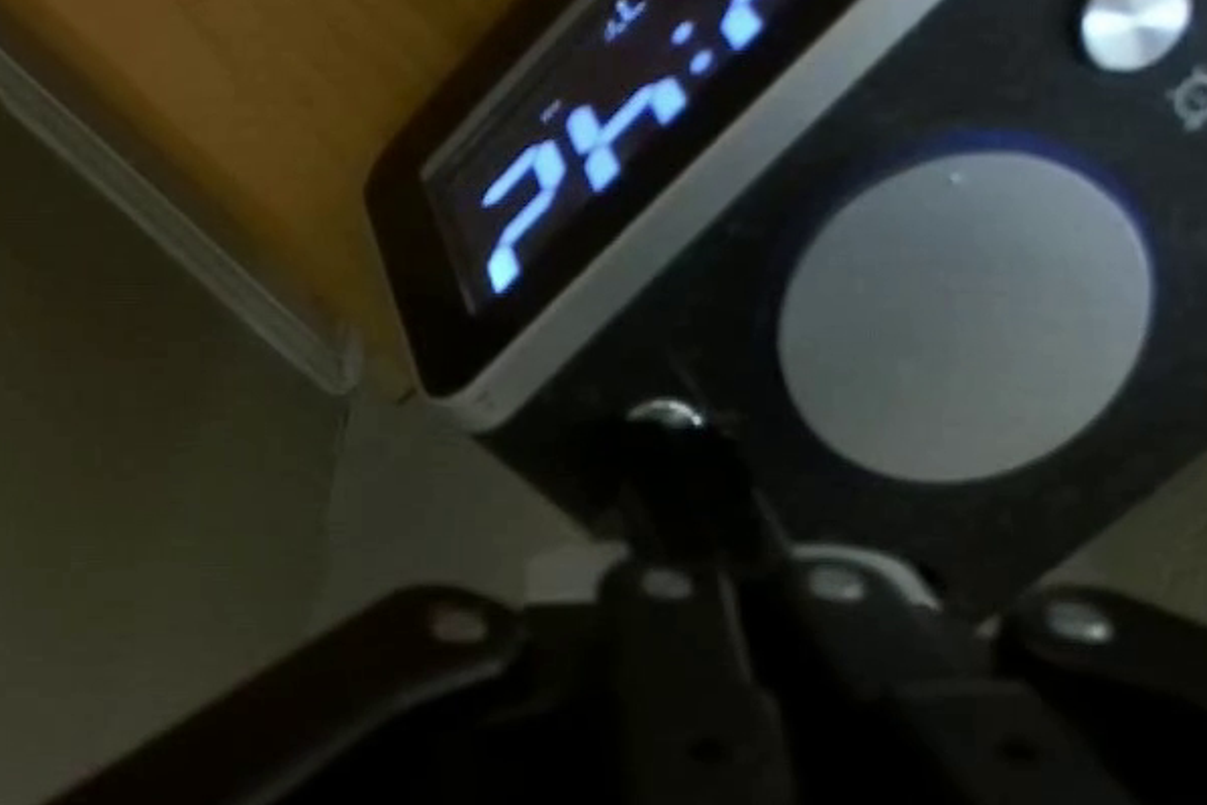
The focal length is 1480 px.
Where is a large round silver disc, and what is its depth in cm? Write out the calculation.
Pixel: (967, 318)
Endpoints: (787, 389), (1144, 246)
Size in the image = sqrt((1144 - 787)^2 + (389 - 246)^2) = 385 px
True size ≈ 3.9 cm
Distance = focal length * true size / size in the image = 1480 * 3.9 / 385 = 15.0 cm
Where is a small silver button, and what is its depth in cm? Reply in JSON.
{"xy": [1135, 19], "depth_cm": 14.7}
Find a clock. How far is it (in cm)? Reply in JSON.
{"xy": [1042, 144], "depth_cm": 15.4}
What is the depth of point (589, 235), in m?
0.17
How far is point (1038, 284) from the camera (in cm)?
15.8
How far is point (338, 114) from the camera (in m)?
0.22
